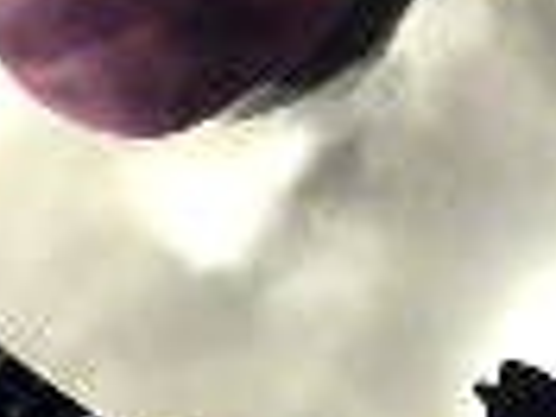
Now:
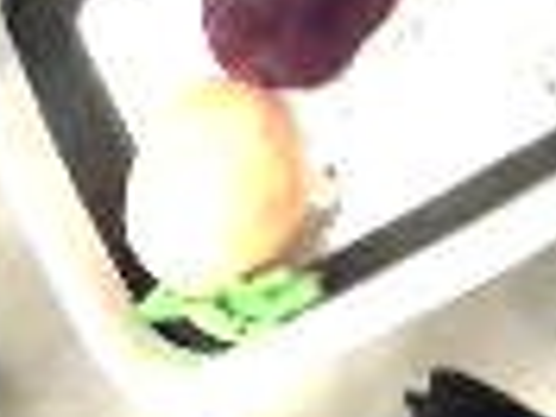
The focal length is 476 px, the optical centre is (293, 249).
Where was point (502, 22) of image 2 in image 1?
out of view
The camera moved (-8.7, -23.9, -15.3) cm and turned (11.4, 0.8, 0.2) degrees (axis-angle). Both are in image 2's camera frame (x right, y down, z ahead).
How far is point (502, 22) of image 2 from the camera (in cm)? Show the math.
Match in image 1: out of view, so can't triangulate
Depth ≈ 23.8 cm
